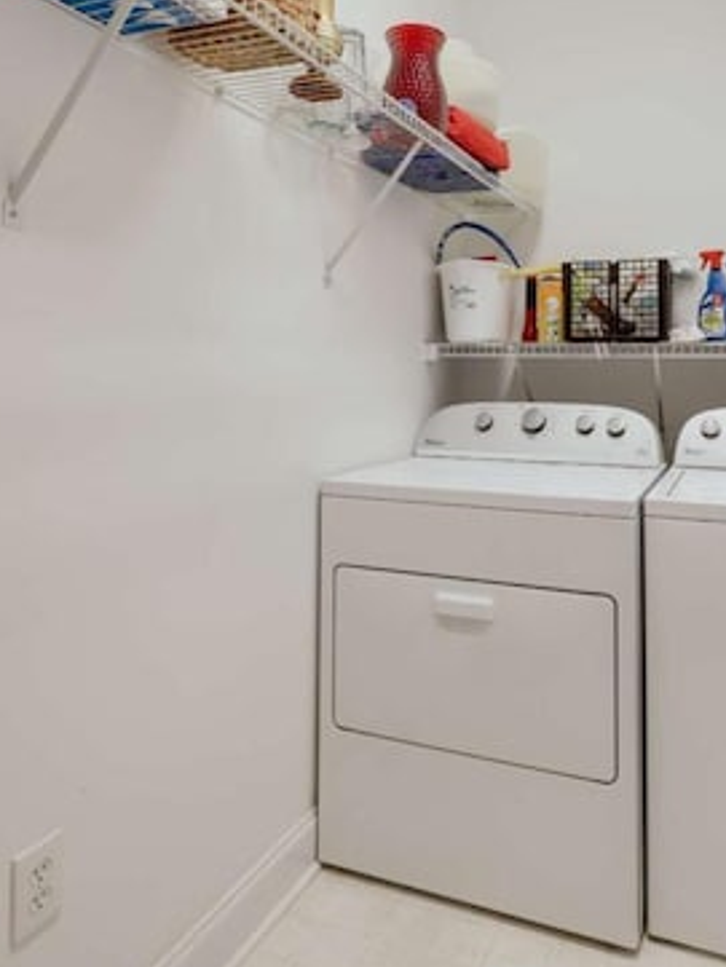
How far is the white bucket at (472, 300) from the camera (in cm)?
227.9
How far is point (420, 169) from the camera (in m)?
1.98
